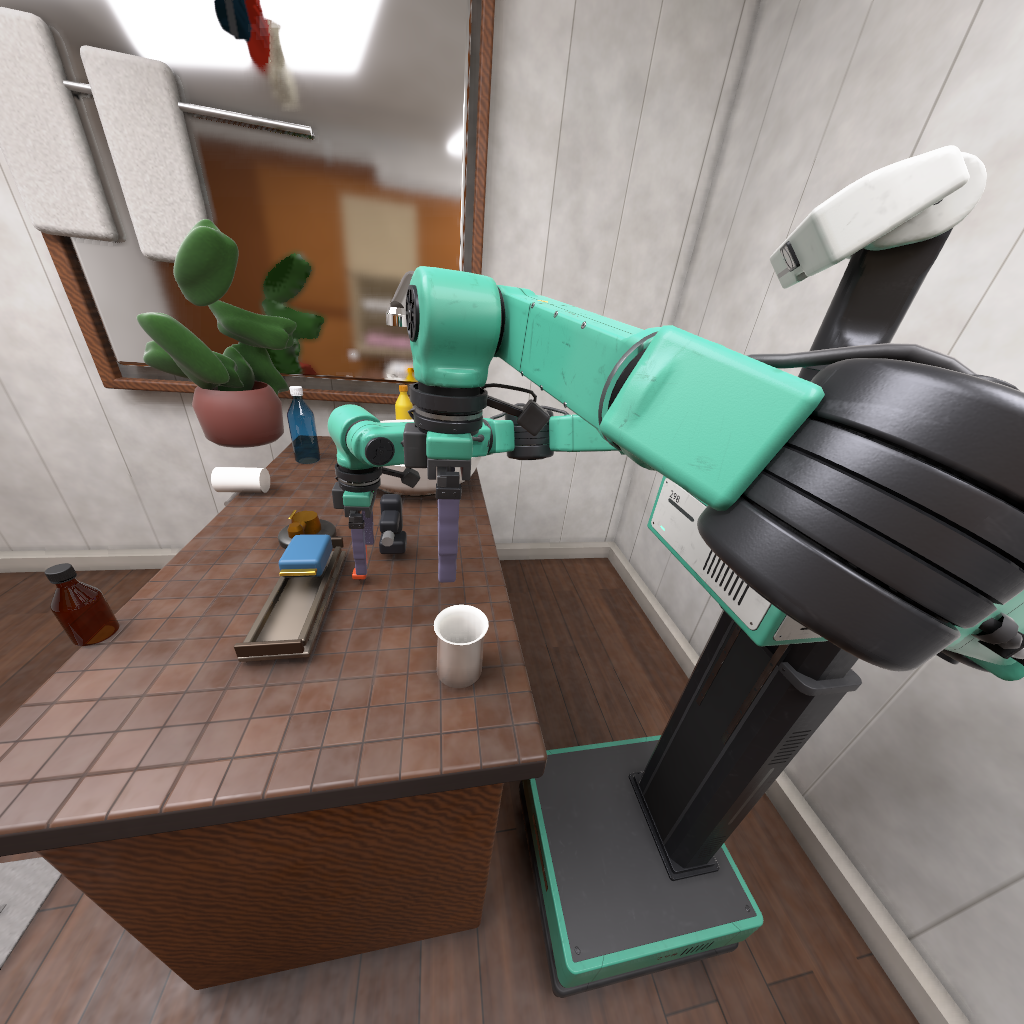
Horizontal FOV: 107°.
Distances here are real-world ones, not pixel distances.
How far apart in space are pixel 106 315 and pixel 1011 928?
2.938 metres

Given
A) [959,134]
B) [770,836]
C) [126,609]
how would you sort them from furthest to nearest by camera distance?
1. [770,836]
2. [959,134]
3. [126,609]

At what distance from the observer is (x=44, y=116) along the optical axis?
42.07 inches

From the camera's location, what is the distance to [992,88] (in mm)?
757

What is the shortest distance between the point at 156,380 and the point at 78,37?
936 mm

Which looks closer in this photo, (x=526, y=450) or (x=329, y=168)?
(x=526, y=450)

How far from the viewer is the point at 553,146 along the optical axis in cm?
138.9

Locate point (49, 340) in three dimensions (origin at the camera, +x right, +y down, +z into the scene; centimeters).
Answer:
(-174.6, -64.8, 140.7)

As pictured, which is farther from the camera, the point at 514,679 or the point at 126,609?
the point at 126,609

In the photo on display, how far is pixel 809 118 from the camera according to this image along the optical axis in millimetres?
1128

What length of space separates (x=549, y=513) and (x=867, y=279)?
185.2 cm

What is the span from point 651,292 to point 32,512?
297.9cm

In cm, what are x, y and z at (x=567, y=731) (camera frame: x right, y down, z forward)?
(19.9, 78.7, 133.5)

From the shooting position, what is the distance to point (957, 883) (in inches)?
31.75

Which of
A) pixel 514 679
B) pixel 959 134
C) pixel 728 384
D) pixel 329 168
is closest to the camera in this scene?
pixel 728 384

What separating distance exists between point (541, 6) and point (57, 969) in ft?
9.333

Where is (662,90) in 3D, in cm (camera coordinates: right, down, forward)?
(55.2, -154.6, 136.7)

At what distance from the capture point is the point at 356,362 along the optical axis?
1551 mm

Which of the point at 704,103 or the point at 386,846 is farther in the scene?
the point at 704,103

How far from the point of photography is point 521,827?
107.4 centimetres

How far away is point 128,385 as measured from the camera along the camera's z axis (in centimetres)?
145.2

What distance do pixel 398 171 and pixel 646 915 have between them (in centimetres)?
217.9

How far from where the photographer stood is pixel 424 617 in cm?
68.7
